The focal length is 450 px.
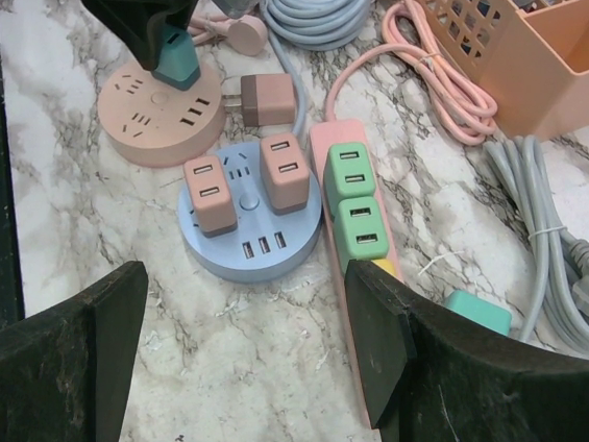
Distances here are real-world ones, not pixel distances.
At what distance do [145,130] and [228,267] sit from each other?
141 mm

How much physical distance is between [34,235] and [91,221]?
0.047 m

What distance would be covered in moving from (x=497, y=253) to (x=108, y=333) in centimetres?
31.3

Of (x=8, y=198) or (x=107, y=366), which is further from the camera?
(x=8, y=198)

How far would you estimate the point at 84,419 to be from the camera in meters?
0.094

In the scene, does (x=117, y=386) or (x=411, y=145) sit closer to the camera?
(x=117, y=386)

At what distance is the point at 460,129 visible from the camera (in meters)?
0.381

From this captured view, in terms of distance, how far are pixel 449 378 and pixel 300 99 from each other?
352 mm

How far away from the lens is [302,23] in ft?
1.361

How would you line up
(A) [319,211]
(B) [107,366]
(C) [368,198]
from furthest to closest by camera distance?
(A) [319,211]
(C) [368,198]
(B) [107,366]

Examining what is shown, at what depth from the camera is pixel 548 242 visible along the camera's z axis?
32.4 centimetres

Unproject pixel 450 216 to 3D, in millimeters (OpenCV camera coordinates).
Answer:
(122, -4, 364)

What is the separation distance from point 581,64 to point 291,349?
34.5 cm

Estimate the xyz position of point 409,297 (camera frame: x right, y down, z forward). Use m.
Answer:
(0.027, 0.018, 0.110)

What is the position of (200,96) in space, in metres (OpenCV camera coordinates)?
(-0.081, -0.107, 0.380)

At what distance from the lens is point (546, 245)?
323mm

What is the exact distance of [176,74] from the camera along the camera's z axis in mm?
363

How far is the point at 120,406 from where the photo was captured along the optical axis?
0.390 ft

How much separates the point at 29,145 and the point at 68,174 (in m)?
0.054

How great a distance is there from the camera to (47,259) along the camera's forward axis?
347 mm

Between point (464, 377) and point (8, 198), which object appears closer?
point (464, 377)

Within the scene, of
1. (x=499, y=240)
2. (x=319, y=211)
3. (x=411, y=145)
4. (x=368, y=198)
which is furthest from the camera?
(x=411, y=145)

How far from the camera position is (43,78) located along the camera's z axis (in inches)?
16.86
